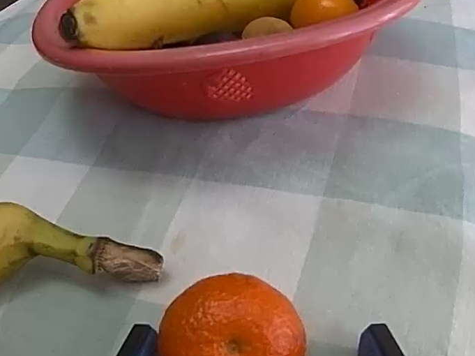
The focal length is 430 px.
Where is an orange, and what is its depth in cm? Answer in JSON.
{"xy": [229, 336], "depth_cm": 10.3}
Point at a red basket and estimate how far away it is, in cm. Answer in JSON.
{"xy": [238, 78], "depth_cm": 15.2}
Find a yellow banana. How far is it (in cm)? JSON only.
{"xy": [137, 12], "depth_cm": 15.3}
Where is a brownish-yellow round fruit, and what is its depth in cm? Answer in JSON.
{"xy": [264, 21], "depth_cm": 20.3}
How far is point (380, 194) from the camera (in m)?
0.157
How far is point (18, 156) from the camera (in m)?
0.201
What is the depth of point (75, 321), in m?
0.142
